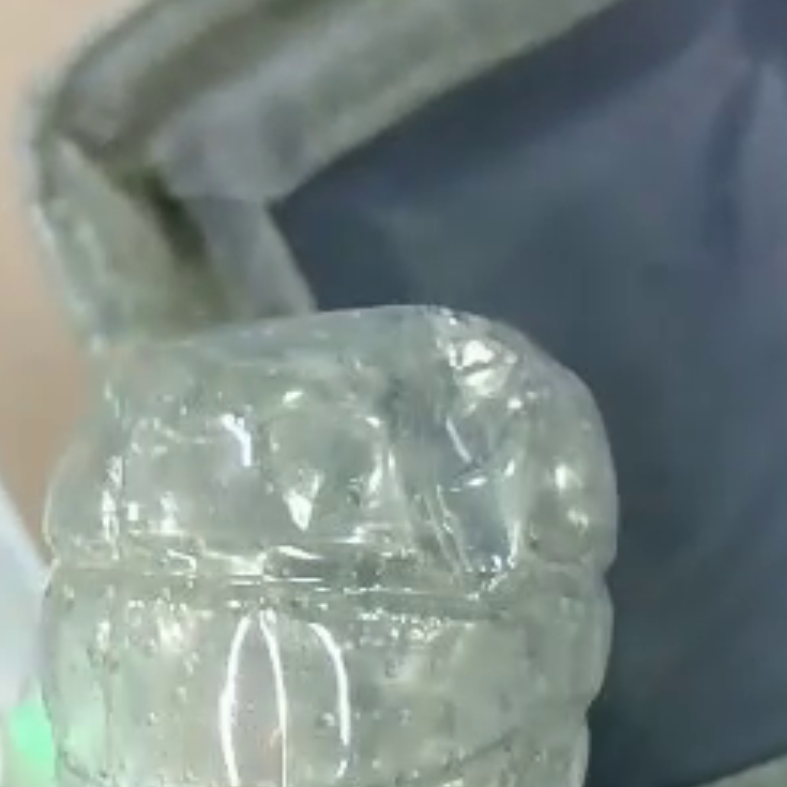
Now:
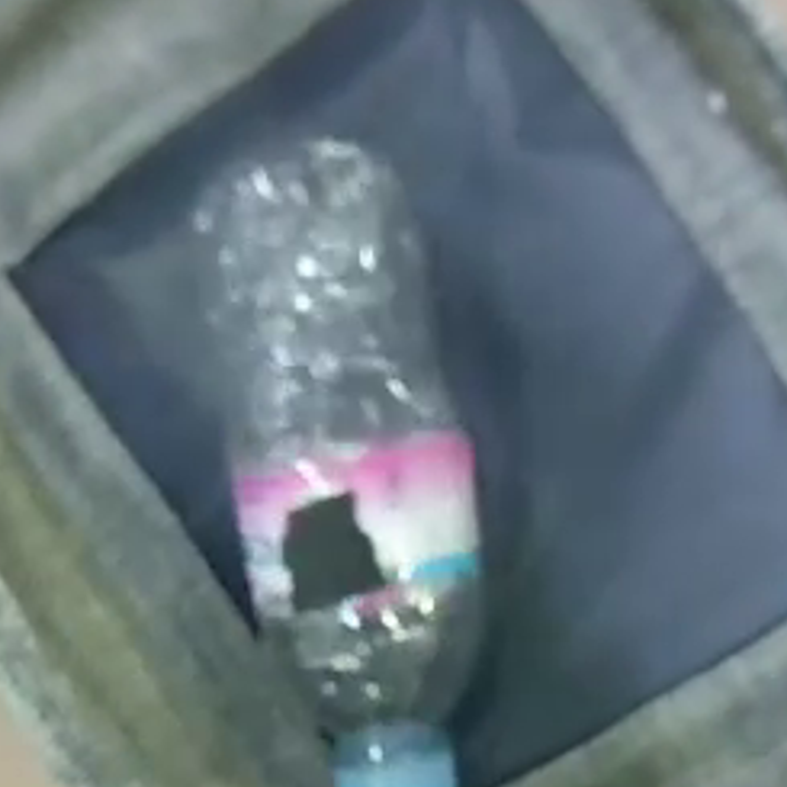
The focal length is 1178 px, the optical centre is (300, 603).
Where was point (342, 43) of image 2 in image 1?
[638, 27]
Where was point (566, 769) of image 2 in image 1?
[760, 778]
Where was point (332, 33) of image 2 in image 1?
[629, 16]
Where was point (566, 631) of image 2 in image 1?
[782, 643]
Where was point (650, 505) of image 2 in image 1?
out of view
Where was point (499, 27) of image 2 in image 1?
out of view
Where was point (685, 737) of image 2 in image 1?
out of view
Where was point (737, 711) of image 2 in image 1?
out of view
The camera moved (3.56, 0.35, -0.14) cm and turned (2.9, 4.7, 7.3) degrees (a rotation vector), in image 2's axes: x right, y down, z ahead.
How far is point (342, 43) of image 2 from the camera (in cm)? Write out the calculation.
In image 1: (638, 27)
Lens distortion: too large to triangulate
Depth by eye ≈ 29.0 cm
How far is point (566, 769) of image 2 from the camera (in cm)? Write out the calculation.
In image 1: (760, 778)
Lens distortion: too large to triangulate
Depth by eye ≈ 32.2 cm
